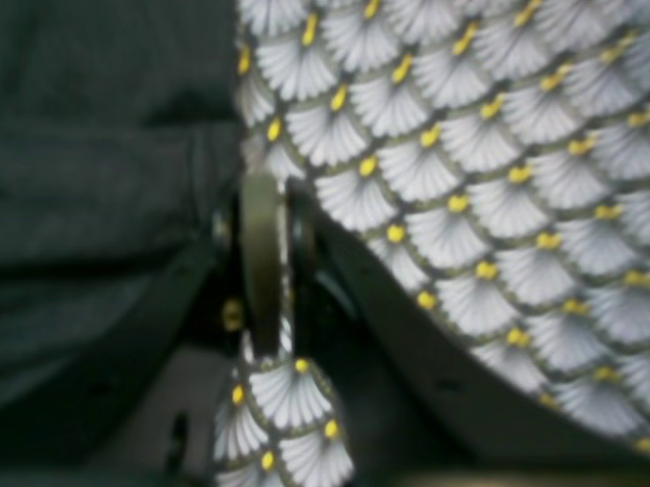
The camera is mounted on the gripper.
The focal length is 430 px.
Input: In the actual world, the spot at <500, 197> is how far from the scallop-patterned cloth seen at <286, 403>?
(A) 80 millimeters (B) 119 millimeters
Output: (B)
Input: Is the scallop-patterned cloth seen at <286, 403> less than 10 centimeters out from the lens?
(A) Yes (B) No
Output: (B)
